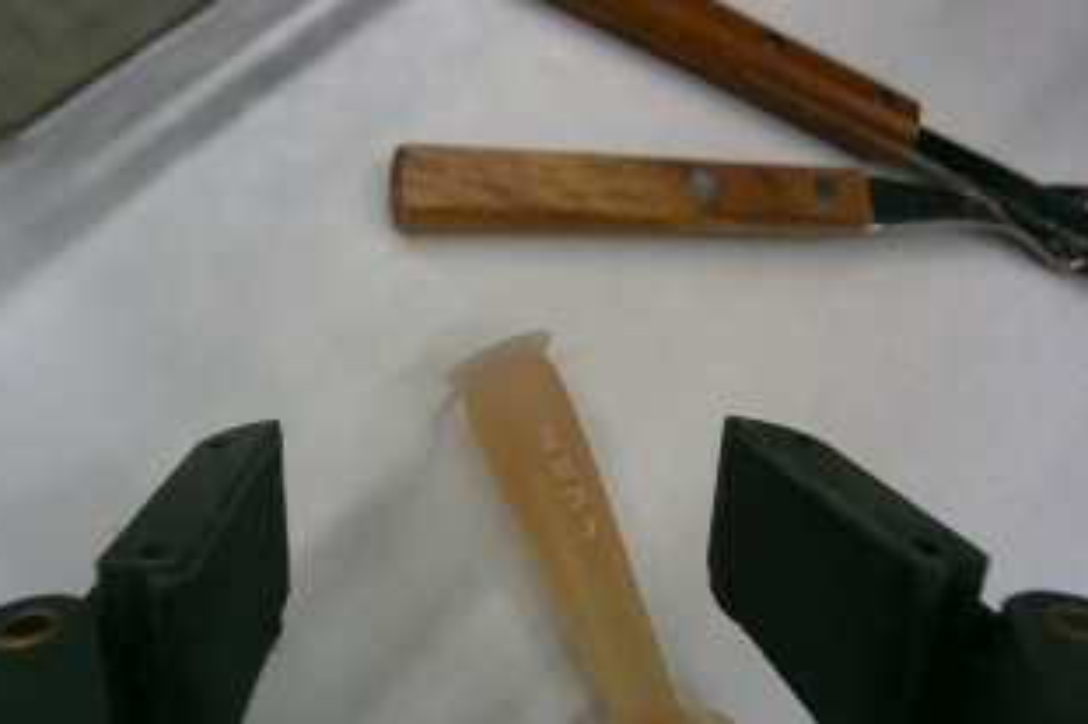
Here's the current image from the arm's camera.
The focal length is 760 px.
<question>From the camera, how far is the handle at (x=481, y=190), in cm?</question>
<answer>14.6 centimetres.</answer>
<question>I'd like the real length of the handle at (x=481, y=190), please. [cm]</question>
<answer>9.7 centimetres.</answer>
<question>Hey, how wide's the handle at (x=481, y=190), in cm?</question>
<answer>1.4 centimetres.</answer>
